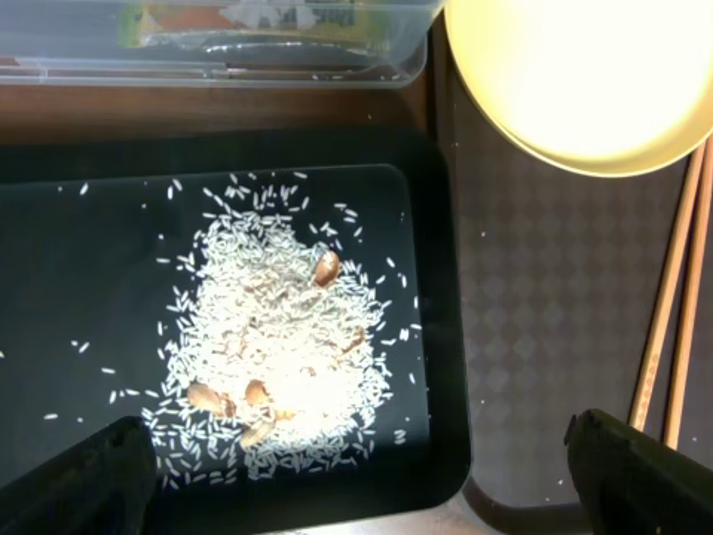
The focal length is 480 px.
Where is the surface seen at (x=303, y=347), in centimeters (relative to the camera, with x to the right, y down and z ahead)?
(-2.8, 4.3, 26.0)

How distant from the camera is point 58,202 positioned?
0.812ft

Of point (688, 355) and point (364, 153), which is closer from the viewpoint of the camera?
point (364, 153)

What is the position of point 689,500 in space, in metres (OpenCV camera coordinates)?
(0.044, 0.031, 0.063)

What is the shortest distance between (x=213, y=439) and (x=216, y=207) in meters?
0.123

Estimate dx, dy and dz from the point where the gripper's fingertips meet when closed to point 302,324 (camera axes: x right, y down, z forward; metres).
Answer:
(-0.028, -0.003, 0.165)

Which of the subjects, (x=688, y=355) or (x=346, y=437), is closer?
(x=346, y=437)

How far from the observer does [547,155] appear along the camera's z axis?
0.895 feet

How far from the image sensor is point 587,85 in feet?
0.941

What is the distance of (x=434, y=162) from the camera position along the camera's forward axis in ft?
0.815

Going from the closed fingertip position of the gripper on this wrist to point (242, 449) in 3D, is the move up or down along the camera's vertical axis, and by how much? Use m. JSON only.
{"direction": "down", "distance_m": 0.063}

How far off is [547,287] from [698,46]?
17.4 centimetres

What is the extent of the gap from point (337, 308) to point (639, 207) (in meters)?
0.192

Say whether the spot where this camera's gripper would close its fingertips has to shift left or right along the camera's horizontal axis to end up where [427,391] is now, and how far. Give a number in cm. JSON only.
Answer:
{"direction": "right", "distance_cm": 4.0}

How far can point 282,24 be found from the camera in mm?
227

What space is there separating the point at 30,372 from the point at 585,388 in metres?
0.303

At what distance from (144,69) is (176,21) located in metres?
0.041

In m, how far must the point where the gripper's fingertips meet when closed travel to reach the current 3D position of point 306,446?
0.178

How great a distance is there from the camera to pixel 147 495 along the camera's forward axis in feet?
0.310

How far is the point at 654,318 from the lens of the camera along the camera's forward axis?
0.287 m

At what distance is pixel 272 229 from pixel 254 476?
132mm

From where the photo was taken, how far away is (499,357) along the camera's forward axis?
27.5 cm

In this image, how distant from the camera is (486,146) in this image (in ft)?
0.913

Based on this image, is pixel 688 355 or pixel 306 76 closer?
pixel 306 76

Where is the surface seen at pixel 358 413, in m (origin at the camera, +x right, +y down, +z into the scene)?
(0.001, 0.080, 0.263)
